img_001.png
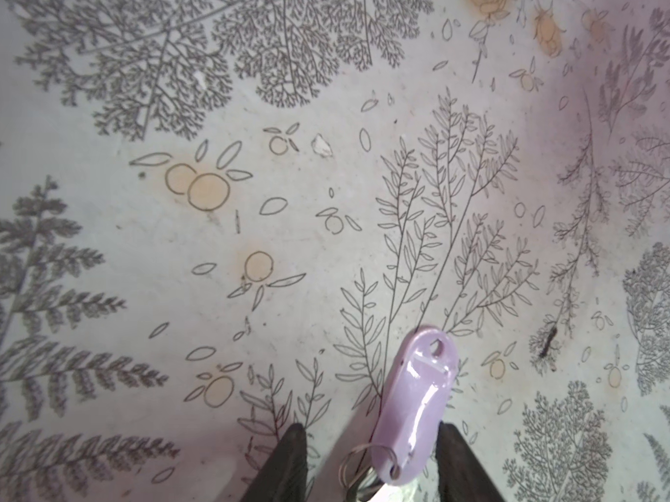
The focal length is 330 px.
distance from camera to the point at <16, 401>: 3.3 in
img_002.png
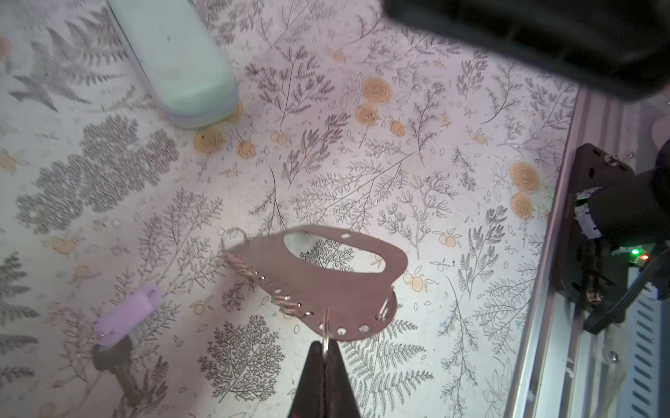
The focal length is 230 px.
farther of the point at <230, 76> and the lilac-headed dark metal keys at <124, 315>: the point at <230, 76>
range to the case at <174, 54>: 8.2 in
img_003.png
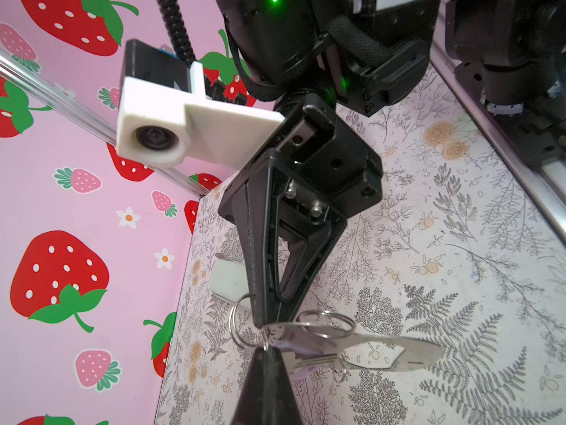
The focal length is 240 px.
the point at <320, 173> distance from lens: 5.7 in
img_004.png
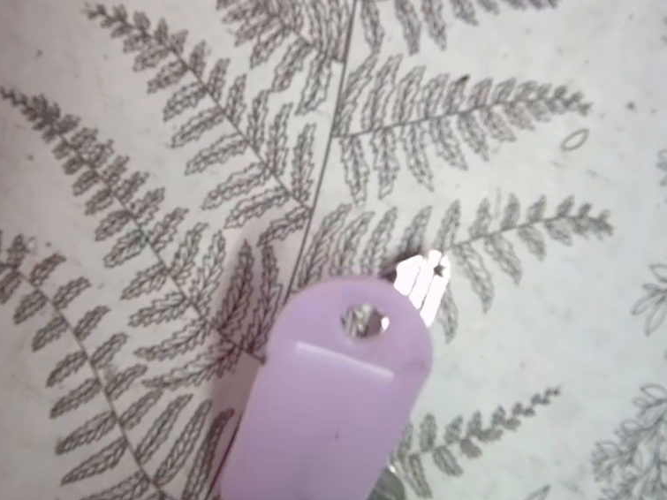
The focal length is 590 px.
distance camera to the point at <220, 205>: 3.7 in
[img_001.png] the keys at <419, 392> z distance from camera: 4.2 in
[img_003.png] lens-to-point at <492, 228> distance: 11.1 in
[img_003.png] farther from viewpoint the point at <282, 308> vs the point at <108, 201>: the point at <108, 201>
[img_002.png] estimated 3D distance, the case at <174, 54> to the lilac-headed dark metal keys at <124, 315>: 8.2 in
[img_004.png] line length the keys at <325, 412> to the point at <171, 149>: 1.8 in
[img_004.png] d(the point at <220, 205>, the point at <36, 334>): 1.4 in
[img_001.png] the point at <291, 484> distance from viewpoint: 3.0 in
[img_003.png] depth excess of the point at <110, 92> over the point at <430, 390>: 13.9 in
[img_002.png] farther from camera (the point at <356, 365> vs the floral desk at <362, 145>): the floral desk at <362, 145>
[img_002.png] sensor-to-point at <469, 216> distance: 10.0 in
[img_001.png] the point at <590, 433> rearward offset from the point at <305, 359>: 1.2 in
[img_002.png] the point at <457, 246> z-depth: 9.5 in
